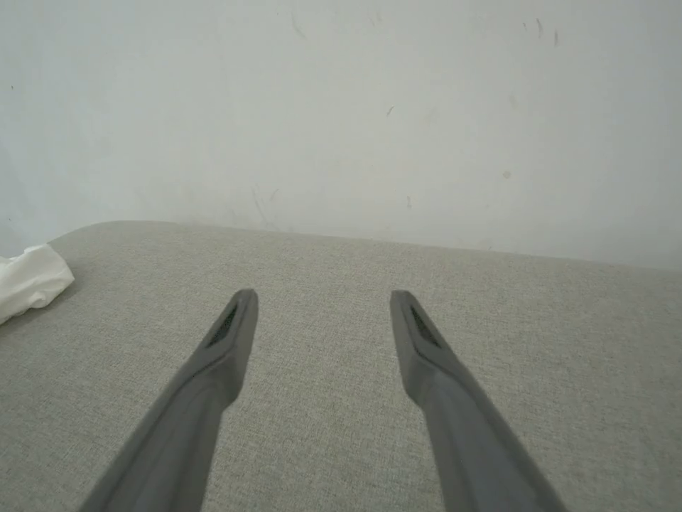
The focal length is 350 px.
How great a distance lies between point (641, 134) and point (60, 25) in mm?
872

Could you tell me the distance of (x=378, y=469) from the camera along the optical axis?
0.182 metres

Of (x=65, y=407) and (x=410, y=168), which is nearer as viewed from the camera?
(x=65, y=407)

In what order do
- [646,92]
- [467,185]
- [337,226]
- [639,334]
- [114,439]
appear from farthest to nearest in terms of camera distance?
[337,226], [467,185], [646,92], [639,334], [114,439]

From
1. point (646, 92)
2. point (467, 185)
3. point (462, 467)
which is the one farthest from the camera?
point (467, 185)

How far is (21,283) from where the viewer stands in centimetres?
30.6

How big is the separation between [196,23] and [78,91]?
312mm

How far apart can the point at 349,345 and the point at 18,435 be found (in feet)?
0.739

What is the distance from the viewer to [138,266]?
38.5 cm

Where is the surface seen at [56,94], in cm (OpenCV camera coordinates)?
(-55.1, -31.4, 63.5)

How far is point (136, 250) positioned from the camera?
0.428 meters

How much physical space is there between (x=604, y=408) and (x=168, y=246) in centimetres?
44.6

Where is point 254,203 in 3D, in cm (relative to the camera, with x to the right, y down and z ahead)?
(-15.7, -9.5, 62.5)

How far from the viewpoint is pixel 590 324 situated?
270 millimetres

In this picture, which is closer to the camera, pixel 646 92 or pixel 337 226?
pixel 646 92

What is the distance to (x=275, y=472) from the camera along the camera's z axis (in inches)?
7.21

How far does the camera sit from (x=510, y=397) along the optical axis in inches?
8.49

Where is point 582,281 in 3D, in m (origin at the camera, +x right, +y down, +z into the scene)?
(0.220, 0.024, 0.325)

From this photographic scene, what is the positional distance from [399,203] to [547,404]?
0.369 metres

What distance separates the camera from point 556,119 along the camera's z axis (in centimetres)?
41.5

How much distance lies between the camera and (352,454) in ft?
0.621

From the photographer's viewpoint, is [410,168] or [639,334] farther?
[410,168]

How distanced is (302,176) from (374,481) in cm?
46.3
